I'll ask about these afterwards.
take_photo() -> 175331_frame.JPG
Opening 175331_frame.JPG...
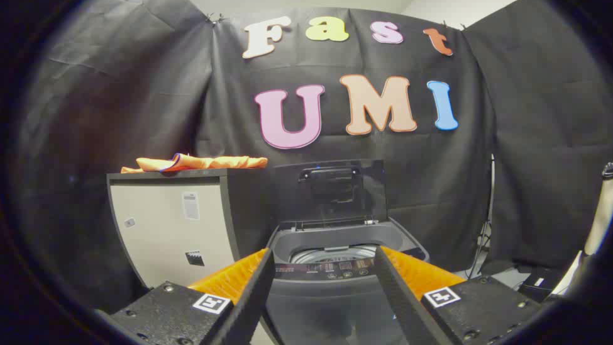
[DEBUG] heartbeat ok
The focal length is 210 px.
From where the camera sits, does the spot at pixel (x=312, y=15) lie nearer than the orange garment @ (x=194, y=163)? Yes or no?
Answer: No
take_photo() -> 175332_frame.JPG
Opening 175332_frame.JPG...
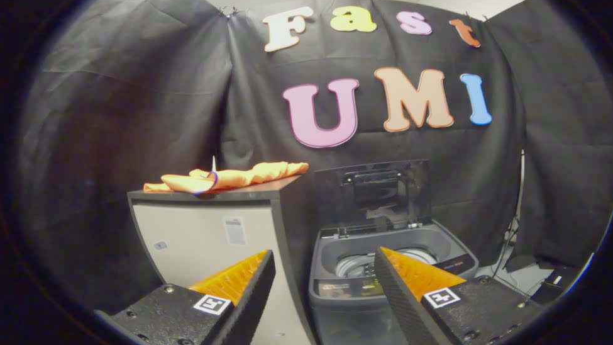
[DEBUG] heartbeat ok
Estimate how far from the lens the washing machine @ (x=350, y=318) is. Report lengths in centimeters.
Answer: ~29.1 cm
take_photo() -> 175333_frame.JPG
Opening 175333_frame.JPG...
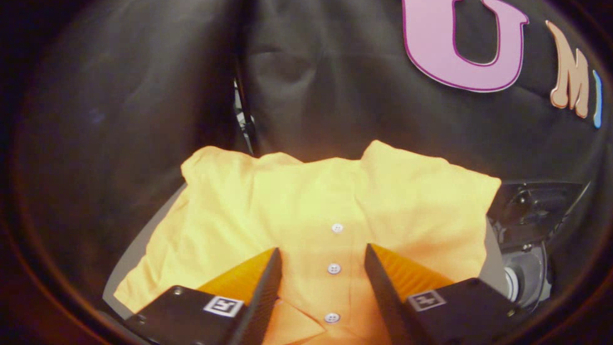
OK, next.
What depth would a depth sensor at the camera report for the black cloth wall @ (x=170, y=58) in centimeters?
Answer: ~21.9 cm
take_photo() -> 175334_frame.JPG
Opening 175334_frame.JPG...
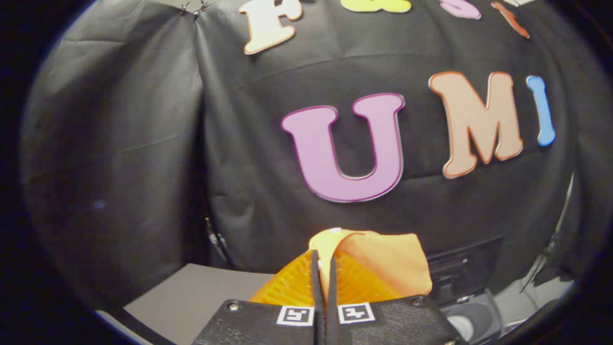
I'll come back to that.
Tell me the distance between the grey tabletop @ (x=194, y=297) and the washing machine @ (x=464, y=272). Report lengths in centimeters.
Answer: ~70.7 cm
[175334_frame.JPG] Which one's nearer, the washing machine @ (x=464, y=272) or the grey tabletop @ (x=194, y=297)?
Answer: The grey tabletop
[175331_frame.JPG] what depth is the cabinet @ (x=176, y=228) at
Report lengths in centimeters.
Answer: ~34.4 cm
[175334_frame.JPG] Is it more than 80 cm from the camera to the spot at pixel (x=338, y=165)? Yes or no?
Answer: No
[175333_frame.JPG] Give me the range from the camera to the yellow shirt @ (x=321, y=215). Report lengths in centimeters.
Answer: ~15.6 cm
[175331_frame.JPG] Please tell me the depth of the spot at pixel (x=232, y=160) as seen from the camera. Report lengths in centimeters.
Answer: ~48.8 cm
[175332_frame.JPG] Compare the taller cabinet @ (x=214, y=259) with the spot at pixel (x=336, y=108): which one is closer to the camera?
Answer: The taller cabinet @ (x=214, y=259)
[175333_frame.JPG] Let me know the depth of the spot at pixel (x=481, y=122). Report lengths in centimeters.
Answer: ~29.9 cm
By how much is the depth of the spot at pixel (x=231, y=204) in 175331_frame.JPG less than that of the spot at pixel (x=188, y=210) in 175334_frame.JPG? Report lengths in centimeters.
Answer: 15.8 cm
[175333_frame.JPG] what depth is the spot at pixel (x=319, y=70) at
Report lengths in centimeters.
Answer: ~34.3 cm
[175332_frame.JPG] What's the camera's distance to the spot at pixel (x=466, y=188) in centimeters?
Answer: ~69.0 cm
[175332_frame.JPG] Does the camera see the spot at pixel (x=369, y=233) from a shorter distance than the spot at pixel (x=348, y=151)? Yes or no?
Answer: Yes
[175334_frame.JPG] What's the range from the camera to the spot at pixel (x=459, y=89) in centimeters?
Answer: ~37.0 cm
